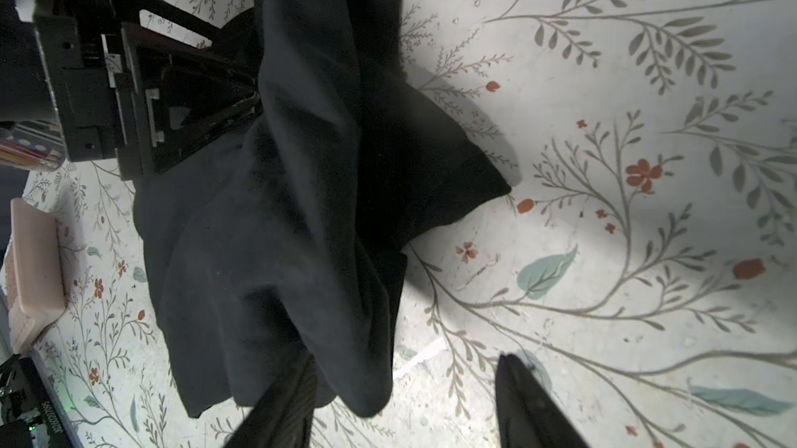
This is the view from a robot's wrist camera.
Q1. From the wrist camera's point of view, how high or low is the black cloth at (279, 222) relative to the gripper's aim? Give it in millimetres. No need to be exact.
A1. 5 millimeters up

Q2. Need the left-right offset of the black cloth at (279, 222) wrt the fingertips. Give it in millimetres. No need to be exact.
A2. 51 millimeters to the left

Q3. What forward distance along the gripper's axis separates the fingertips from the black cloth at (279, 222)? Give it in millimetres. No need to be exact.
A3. 60 millimeters

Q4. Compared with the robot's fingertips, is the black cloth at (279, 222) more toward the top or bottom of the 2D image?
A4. top

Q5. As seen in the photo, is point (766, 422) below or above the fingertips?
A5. below

